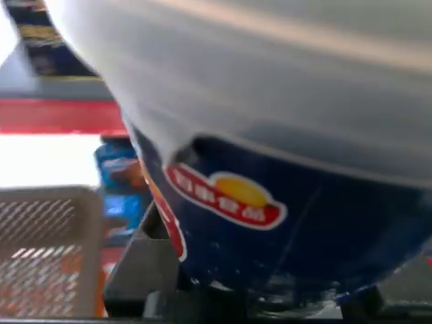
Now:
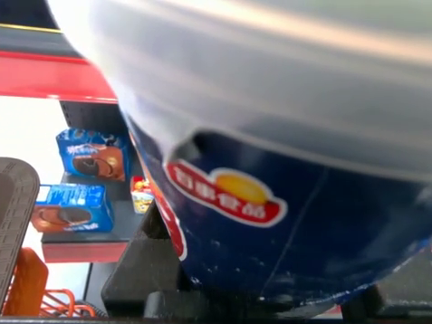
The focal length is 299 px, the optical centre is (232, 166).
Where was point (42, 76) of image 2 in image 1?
[101, 117]
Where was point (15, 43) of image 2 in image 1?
[80, 93]
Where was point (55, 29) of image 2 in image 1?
hidden
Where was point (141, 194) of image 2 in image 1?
hidden
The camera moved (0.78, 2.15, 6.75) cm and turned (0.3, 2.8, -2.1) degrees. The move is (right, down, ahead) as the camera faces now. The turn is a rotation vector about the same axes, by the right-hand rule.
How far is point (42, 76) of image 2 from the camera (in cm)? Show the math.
Same point in image 1: (101, 117)
Lens distortion: small
Without the rotation = (101, 117) rotated by (-0.3, -2.8, 2.1) degrees = (85, 112)
Disparity in x = 85 - 42 = 43 px
Pixels from centre = 85 - 232 = -147 px
Depth = (focal length * move right - pixels from centre * move ahead) / disparity = (299 * 0.78 - (-147) * 6.75) / 43 = (233.22 - (-992.25)) / 43 = 1225.47 / 43 = 28.5 cm
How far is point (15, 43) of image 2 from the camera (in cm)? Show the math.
Same point in image 1: (80, 93)
Lens distortion: small
Without the rotation = (80, 93) rotated by (-0.3, -2.8, 2.1) degrees = (64, 87)
Disparity in x = 64 - 15 = 49 px
Pixels from centre = 64 - 232 = -168 px
Depth = (focal length * move right - pixels from centre * move ahead) / disparity = (299 * 0.78 - (-168) * 6.75) / 49 = (233.22 - (-1134)) / 49 = 1367.22 / 49 = 27.9 cm
